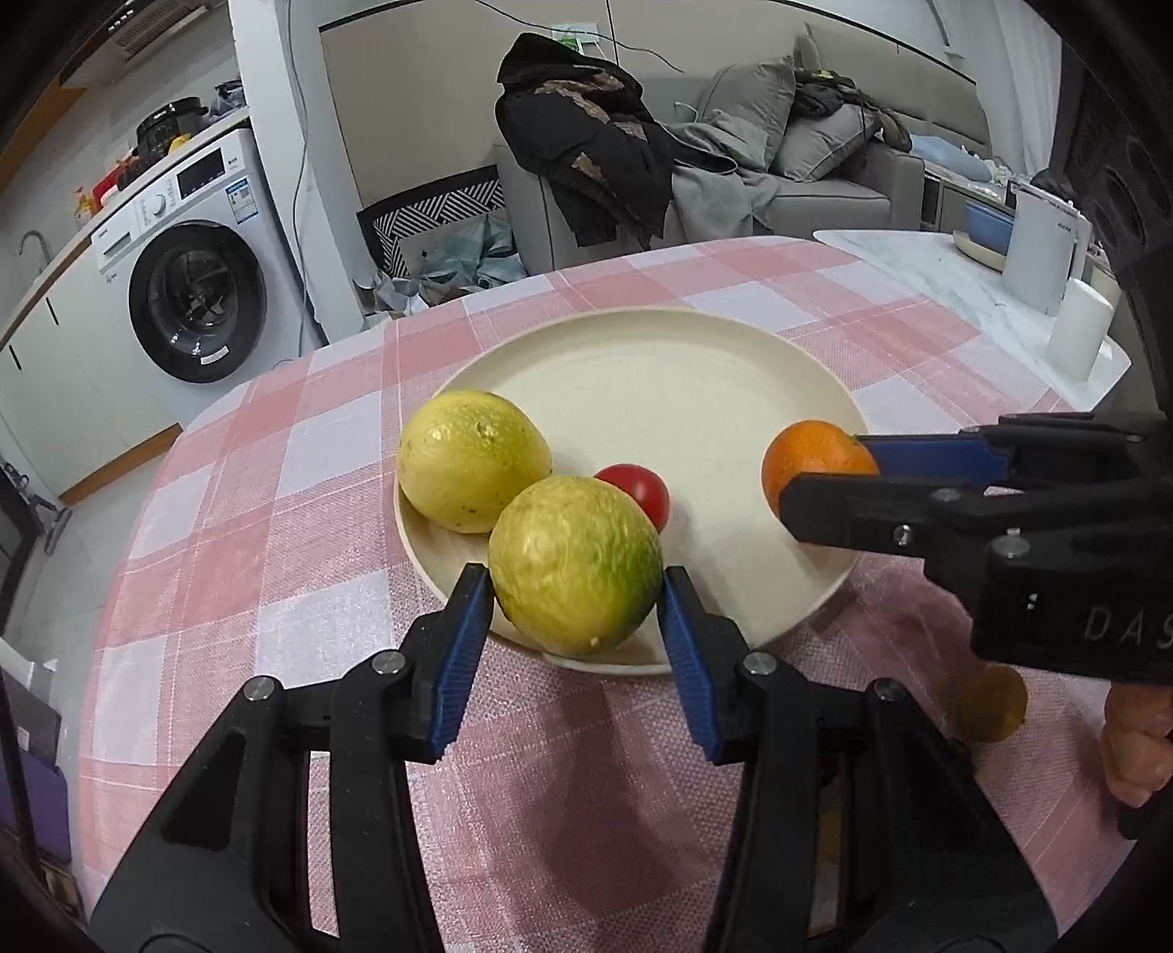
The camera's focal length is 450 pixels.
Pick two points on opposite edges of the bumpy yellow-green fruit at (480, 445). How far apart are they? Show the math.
Actual size: about 5.1 cm
Edges: (415, 507), (518, 409)
Size in pixels = sqrt((518 - 415)^2 + (507 - 409)^2) = 142 px
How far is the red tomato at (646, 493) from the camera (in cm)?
15.2
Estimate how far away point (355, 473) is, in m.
0.222
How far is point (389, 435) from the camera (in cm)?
24.2
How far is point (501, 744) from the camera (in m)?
0.119
